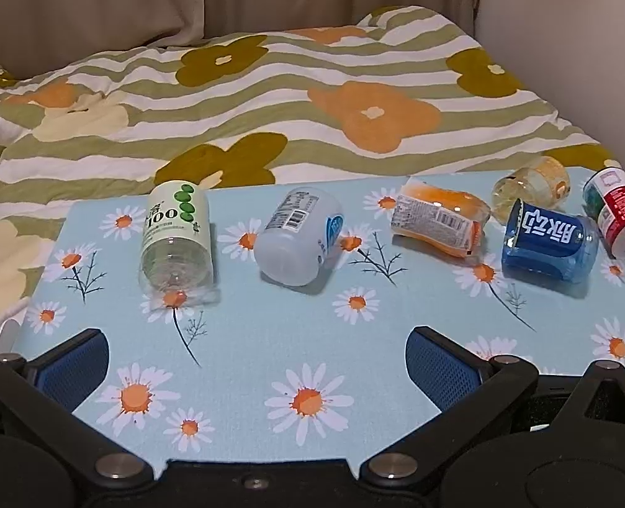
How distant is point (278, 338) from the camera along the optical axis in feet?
1.210

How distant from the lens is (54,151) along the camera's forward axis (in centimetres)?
91.4

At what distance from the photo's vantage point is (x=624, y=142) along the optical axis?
84.6 cm

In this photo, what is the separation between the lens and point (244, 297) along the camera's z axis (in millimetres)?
399

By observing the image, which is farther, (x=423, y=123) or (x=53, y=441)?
(x=423, y=123)

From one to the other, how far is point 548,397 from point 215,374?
0.949 feet

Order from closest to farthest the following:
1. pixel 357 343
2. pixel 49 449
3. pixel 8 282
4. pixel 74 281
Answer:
pixel 49 449
pixel 357 343
pixel 74 281
pixel 8 282

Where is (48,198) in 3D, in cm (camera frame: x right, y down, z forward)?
(-52.6, -10.7, 81.5)

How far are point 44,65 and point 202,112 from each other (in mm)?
872

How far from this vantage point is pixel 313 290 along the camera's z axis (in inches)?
15.87

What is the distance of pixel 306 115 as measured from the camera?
89.9 centimetres

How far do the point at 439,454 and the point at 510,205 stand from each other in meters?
0.419

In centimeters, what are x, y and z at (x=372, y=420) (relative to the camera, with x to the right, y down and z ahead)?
(4.5, 12.0, 31.8)

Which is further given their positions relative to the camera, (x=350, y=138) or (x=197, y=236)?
(x=350, y=138)

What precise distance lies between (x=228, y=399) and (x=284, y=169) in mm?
522

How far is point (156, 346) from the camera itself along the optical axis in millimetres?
361

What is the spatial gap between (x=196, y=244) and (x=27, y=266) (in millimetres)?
472

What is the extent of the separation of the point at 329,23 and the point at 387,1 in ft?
0.735

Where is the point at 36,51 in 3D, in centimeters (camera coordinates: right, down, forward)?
(-97.7, -72.6, 132.9)

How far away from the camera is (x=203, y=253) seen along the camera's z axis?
380 mm

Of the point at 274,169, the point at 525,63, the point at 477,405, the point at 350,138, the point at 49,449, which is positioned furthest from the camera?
the point at 525,63

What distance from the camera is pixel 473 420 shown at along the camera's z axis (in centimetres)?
7.7

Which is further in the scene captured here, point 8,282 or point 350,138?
point 350,138
